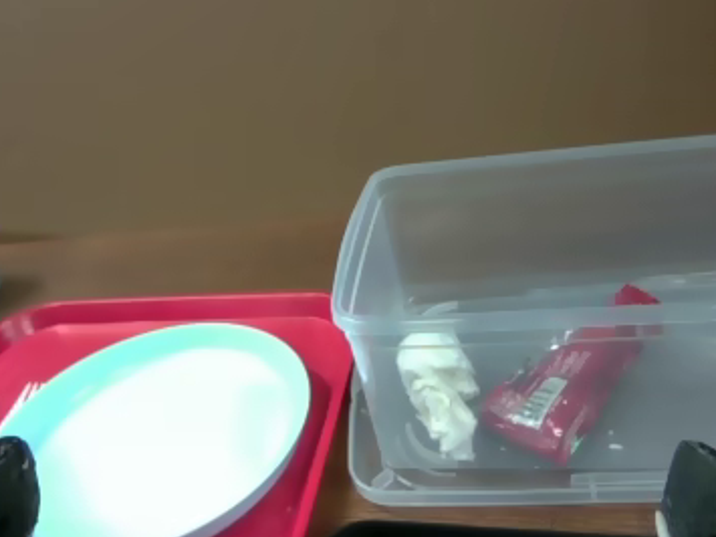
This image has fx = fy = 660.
Operator: Camera-to-red snack wrapper range? [cm]
If something is missing from the image, reply 'N/A'.
Robot: About 28.4 centimeters.
